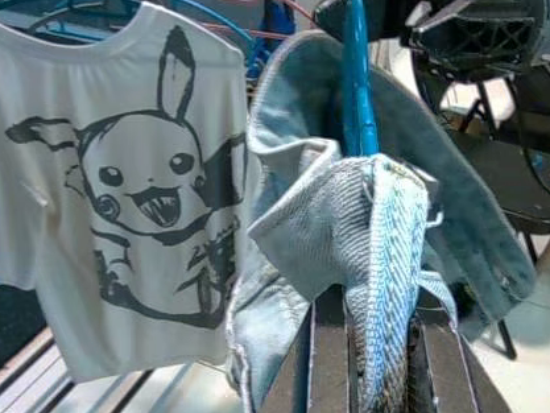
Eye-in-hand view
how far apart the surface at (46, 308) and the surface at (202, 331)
That's roughly 9.6 in.

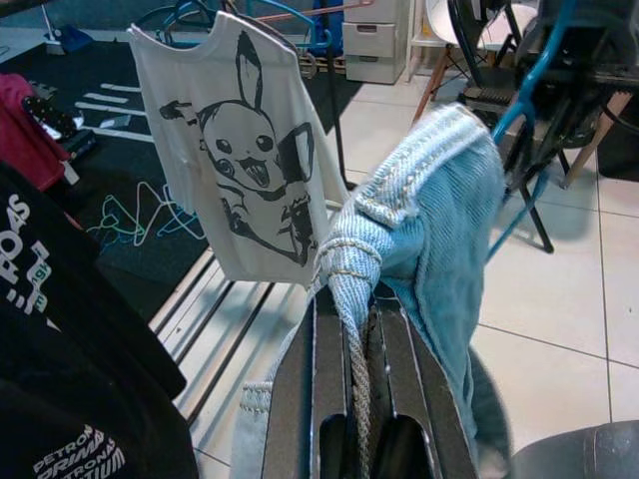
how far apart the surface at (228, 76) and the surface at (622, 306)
That's roughly 44.7 in.

